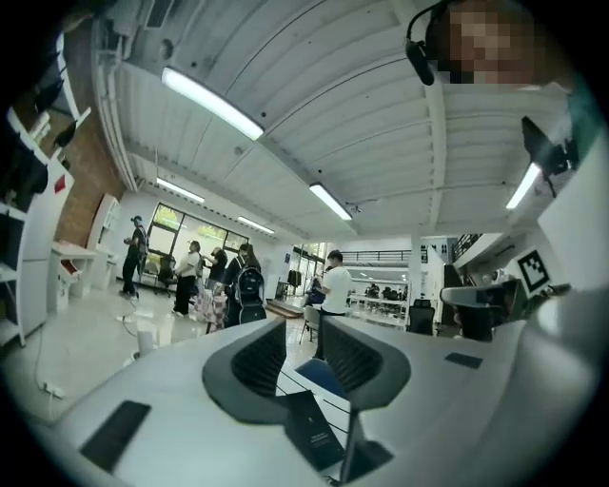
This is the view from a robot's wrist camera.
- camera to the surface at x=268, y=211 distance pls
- 3.9 metres
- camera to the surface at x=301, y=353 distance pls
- 2.1 metres
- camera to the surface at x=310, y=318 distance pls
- 2.3 metres
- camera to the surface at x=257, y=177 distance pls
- 2.6 metres
